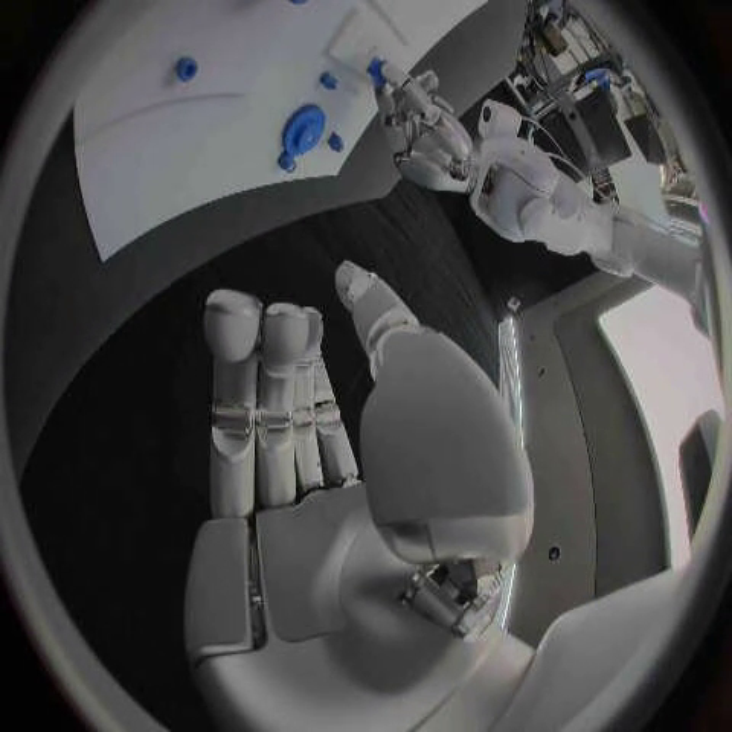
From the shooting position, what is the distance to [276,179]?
9.15 inches

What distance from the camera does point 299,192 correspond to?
314mm

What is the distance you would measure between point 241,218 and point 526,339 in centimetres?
254.2

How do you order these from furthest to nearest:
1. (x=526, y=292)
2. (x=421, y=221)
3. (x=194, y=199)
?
(x=526, y=292)
(x=421, y=221)
(x=194, y=199)

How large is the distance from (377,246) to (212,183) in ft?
3.40

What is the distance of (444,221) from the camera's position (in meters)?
1.98

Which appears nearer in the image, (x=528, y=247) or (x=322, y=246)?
(x=322, y=246)

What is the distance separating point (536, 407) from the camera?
131.9cm

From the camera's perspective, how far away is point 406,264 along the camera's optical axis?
1227 millimetres

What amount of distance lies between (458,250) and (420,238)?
873 mm

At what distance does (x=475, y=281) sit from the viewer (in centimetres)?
214.3

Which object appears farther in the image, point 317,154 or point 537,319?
point 537,319

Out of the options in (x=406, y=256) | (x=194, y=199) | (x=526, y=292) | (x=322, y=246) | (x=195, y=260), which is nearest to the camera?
(x=194, y=199)

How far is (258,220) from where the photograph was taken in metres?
0.29

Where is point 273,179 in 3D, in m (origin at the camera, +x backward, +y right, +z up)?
(-0.228, -0.120, 0.207)

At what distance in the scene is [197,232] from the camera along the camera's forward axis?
19.6cm

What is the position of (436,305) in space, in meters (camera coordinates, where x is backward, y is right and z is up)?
(-1.355, 0.540, 0.329)

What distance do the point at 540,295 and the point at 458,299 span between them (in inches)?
55.32

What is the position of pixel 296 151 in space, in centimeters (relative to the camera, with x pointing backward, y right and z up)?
(-19.6, -7.8, 21.2)

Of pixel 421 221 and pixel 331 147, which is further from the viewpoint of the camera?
pixel 421 221

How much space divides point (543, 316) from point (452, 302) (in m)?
1.36

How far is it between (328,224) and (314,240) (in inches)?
4.99

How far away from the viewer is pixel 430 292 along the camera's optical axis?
134.6cm
